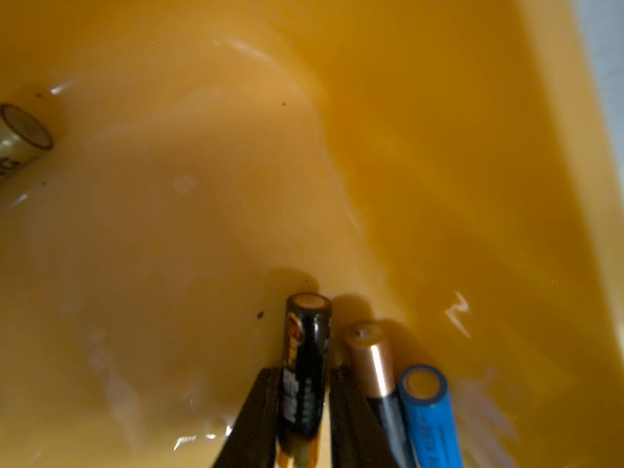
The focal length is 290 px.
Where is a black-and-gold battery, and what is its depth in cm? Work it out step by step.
Position in the image: (306, 341)
Opposite edges: (281, 382), (325, 385)
Apparent size = sqrt((325 - 281)^2 + (385 - 382)^2) = 44 px
Actual size: about 1.3 cm
Distance from the camera = focal length * actual size / apparent size = 290 * 1.3 / 44 = 8.6 cm
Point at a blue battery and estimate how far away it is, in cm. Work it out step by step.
Position in the image: (423, 384)
Opposite edges: (409, 427), (454, 418)
Apparent size = sqrt((454 - 409)^2 + (427 - 418)^2) = 46 px
Actual size: about 1.3 cm
Distance from the camera = focal length * actual size / apparent size = 290 * 1.3 / 46 = 8.2 cm
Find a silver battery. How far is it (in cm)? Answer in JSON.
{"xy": [8, 139], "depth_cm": 7.0}
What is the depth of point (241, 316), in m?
0.091
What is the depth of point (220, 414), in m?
0.094
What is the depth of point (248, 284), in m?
0.091
